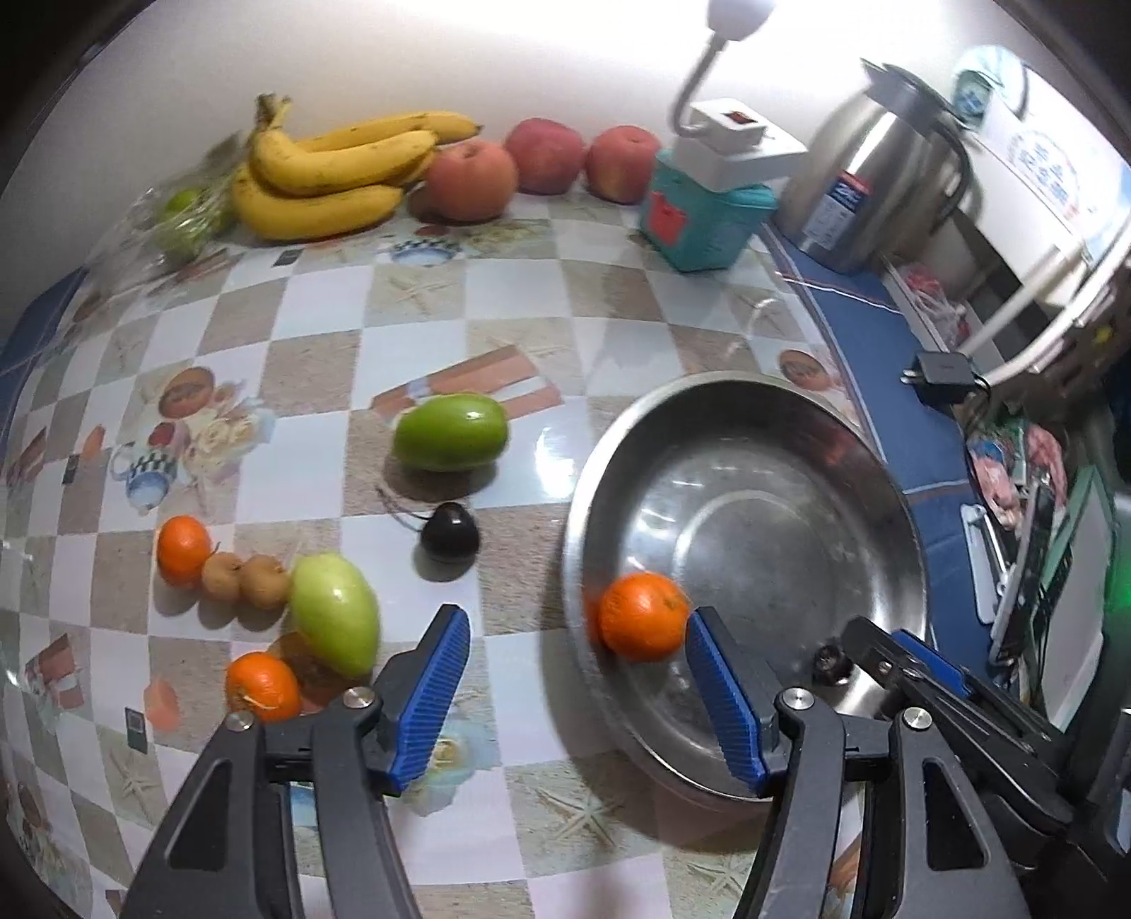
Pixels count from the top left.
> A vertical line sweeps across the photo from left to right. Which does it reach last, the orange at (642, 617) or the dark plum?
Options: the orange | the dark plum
the orange
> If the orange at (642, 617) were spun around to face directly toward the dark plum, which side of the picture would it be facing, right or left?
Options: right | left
left
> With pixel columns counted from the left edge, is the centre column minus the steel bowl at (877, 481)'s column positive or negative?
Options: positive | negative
negative
